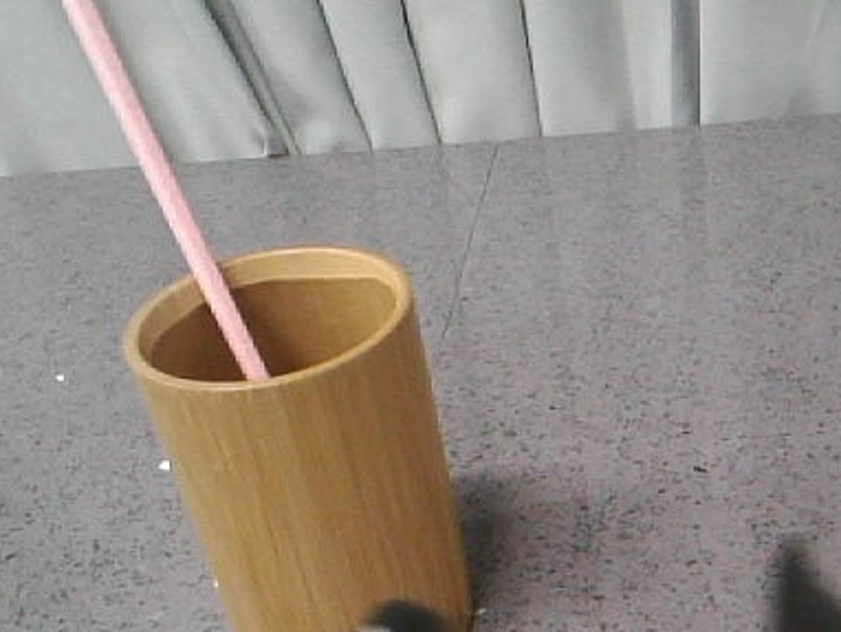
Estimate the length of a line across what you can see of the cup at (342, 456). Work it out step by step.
Physical size ≈ 7.6 cm
Opposite edges: (182, 501), (439, 429)
Apparent size = √((439 − 182)² + (501 − 429)²) = 267 px
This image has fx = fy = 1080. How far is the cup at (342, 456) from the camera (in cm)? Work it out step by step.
Depth = focal length × physical size ÷ apparent size = 1080 × 7.6 ÷ 267 = 30.7 cm
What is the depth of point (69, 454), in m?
0.491
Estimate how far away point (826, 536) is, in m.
0.401
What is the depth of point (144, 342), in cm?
31.2
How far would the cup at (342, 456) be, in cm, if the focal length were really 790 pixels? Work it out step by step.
Depth = focal length × physical size ÷ apparent size = 790 × 7.6 ÷ 267 = 22.5 cm
